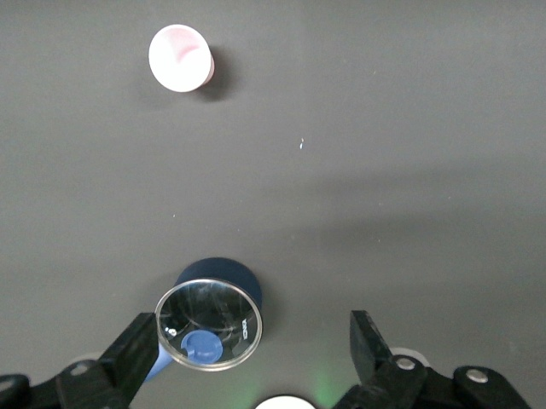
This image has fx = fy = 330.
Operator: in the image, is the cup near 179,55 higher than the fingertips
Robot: Yes.
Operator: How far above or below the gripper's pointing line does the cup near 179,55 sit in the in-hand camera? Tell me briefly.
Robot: A correction of 242 mm up.
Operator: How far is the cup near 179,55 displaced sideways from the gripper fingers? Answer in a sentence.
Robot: That's 119 mm to the left.
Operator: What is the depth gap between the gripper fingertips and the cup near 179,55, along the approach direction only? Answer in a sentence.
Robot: It's 299 mm.
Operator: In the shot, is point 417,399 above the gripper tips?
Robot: No.
